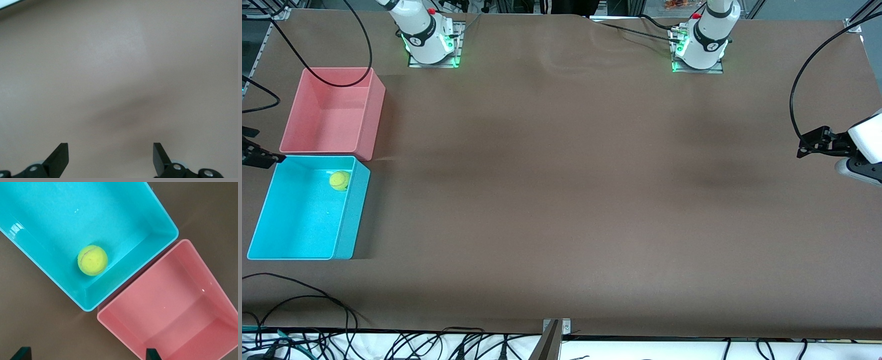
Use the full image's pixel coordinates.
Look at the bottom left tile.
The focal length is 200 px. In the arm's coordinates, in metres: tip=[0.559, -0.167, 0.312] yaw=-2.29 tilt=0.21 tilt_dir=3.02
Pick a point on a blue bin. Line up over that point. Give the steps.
Blue bin: at (6, 226)
Going straight down, the gripper lands at: (81, 273)
Gap right in the image ≈ -0.131 m
Gap up in the image ≈ 0.102 m
Image right, in the arm's axes = (cos(yaw), sin(yaw)) = (cos(-2.29), sin(-2.29)) = (-0.659, -0.752)
Image up, in the arm's axes = (-sin(yaw), cos(yaw)) = (0.752, -0.659)
Move = gap right × image right + gap up × image up = -0.131 × (-0.659, -0.752) + 0.102 × (0.752, -0.659) = (0.163, 0.031) m
New position = tip + move = (0.559, -0.167) + (0.163, 0.031) = (0.722, -0.136) m
Distance to move = √(0.163² + 0.031²) = 0.166 m
Lined up before moving (within 0.02 m)? 0.166 ≥ 0.02, so no
